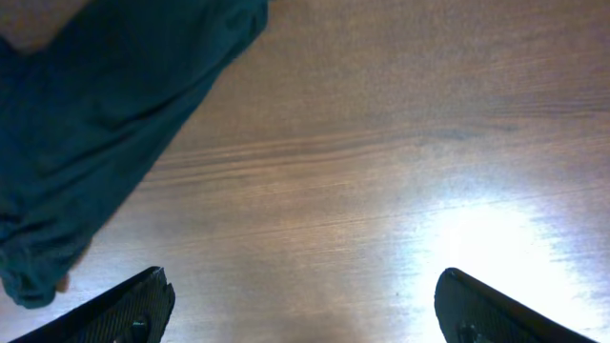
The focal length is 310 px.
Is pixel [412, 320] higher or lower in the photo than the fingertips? Lower.
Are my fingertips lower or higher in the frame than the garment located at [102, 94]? Lower.
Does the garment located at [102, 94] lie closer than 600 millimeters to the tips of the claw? Yes.
